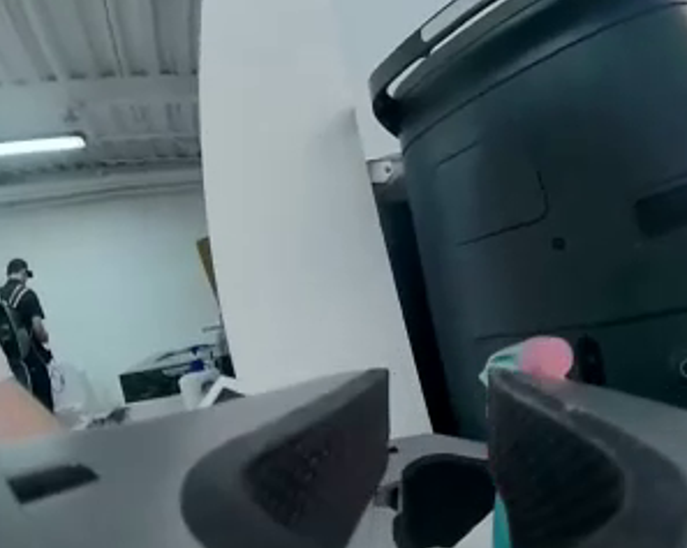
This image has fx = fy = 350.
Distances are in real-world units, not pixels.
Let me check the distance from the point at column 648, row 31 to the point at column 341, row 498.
Roughly 453 mm in a straight line.
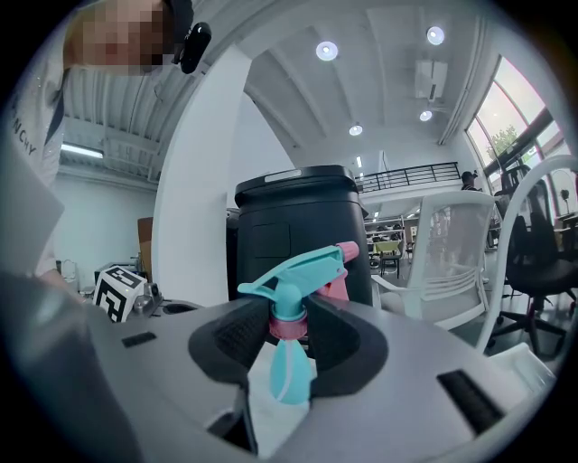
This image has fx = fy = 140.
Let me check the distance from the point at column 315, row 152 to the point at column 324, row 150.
Roughly 400 mm in a straight line.
